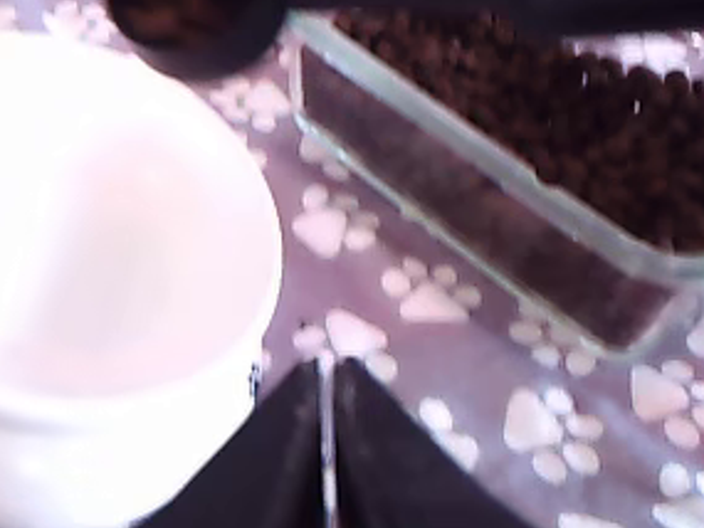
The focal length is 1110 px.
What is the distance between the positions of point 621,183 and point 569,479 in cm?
10.2

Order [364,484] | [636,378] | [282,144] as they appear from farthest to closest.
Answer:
[282,144] > [636,378] > [364,484]

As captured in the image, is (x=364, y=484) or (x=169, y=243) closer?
(x=364, y=484)

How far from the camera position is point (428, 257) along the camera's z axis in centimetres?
40.1

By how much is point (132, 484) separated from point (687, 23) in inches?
7.44

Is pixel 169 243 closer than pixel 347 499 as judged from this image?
No

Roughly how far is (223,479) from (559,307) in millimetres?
289

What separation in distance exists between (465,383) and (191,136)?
0.388ft

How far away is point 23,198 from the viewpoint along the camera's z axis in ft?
1.11

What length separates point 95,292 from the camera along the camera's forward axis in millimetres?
326

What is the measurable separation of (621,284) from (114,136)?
16.3 cm

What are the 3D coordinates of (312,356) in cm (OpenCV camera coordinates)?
(-1.3, 3.0, 36.8)

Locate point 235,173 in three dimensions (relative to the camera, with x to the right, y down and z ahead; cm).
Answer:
(-3.6, -2.7, 33.9)

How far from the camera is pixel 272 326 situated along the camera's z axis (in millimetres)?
373

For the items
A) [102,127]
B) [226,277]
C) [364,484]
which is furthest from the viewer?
[102,127]

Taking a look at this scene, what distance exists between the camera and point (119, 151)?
13.67 inches

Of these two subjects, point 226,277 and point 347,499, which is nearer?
point 347,499

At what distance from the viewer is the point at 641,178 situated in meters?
0.39

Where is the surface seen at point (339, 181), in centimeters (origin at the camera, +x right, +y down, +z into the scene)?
(-0.5, -3.1, 42.2)

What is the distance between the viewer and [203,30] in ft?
0.85

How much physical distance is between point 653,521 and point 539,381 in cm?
5.4

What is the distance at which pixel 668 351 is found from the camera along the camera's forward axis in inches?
15.26

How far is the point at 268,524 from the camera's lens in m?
0.09
